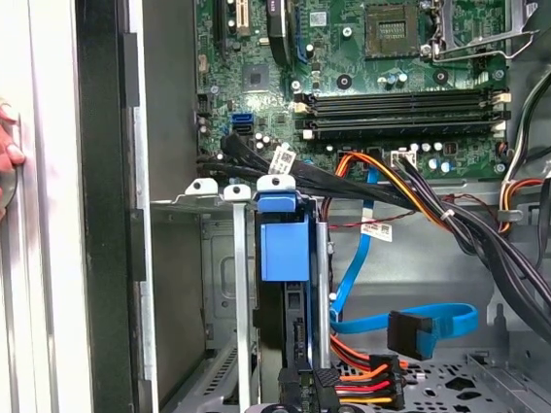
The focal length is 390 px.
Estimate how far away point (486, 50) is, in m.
0.29
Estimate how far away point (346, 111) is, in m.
0.30
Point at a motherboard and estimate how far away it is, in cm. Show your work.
Position in the image: (327, 78)
Opposite edges: (198, 89), (506, 89)
Apparent span = 506 − 198 = 308 px
Actual span ≈ 23.9 cm
Distance = focal length × actual span / apparent span = 390 × 23.9 / 308 = 30.3 cm
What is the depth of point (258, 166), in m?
0.26
